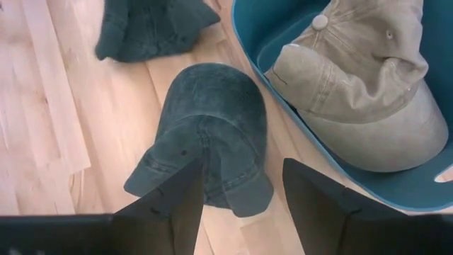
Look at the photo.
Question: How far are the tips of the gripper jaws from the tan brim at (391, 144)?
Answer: roughly 21.7cm

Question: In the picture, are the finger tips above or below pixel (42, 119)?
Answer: below

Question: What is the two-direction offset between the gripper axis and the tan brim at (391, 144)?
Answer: right 16.8cm, down 4.7cm

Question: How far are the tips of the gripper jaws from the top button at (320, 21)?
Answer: roughly 21.2cm

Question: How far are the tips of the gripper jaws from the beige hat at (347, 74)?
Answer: roughly 16.8cm

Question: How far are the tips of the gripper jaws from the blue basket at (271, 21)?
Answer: roughly 27.8cm

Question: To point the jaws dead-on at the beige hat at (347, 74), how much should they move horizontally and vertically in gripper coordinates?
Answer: right 10.6cm, up 2.8cm

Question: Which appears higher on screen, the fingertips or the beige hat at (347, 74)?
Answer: the beige hat at (347, 74)

